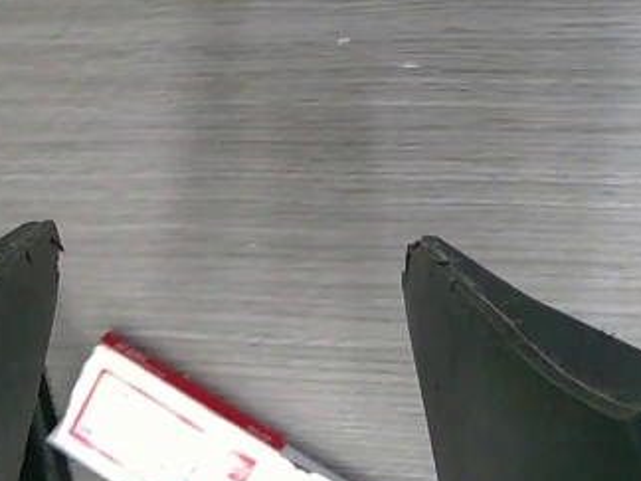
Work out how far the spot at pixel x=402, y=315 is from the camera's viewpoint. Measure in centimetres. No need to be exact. 25
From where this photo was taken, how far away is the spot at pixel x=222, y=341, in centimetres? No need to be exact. 26
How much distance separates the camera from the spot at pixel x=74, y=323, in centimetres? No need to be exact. 26
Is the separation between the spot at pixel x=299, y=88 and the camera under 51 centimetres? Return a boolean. true
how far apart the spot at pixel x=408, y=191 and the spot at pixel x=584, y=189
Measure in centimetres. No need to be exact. 5
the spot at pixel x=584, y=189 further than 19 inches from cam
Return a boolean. false
